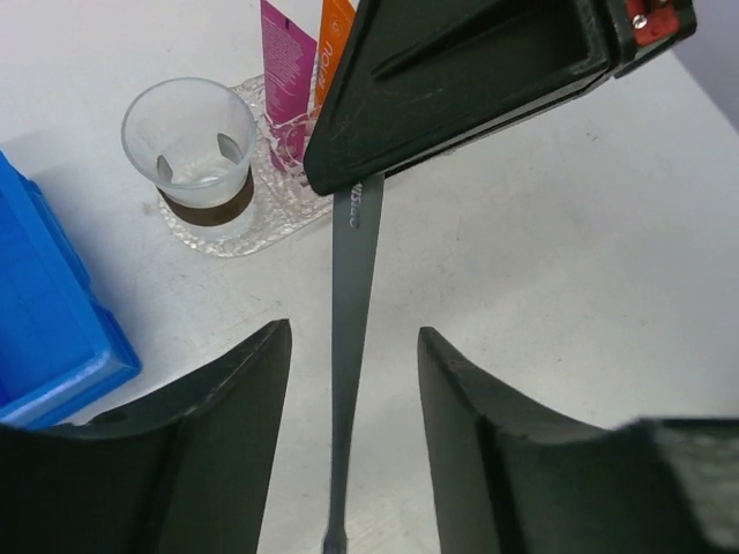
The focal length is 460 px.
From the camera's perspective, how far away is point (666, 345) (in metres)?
0.432

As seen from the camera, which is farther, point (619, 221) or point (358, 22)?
point (619, 221)

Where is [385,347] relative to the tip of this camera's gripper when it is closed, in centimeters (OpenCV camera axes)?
(2.0, 3.9, 23.6)

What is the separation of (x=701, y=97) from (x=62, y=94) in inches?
27.04

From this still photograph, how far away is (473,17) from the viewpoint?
0.349 feet

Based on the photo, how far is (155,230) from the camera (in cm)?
38.0

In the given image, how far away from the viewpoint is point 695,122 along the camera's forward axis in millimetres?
523

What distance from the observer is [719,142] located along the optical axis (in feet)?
1.708

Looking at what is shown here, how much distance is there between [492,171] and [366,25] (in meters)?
0.360

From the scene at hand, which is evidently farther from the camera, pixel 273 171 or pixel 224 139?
pixel 273 171

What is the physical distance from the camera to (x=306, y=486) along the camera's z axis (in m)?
0.345

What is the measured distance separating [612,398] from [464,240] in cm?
19.6

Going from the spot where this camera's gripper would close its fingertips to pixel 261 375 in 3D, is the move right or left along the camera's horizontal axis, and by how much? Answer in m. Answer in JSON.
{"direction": "left", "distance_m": 0.020}

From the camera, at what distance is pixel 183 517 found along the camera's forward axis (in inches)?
2.65

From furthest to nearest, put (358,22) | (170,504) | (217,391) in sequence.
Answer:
(358,22)
(217,391)
(170,504)

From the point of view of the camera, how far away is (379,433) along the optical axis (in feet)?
1.199

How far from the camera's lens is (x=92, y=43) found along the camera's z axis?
0.420 m

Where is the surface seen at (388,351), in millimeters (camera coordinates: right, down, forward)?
(18, 59, 385)

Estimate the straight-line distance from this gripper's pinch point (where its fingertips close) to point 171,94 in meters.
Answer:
0.242

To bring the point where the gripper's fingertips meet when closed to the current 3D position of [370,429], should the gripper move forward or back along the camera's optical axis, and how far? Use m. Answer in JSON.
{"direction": "forward", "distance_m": 0.215}

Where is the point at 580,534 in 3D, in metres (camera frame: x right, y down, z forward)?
(0.019, 0.022, 0.040)

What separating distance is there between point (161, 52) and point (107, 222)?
0.179 meters

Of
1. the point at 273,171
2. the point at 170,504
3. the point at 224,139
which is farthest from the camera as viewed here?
the point at 273,171

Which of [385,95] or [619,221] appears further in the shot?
[619,221]

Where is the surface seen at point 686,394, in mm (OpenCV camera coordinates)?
(300, 105, 421)

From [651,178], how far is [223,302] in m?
0.461

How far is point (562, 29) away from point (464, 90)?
25 millimetres
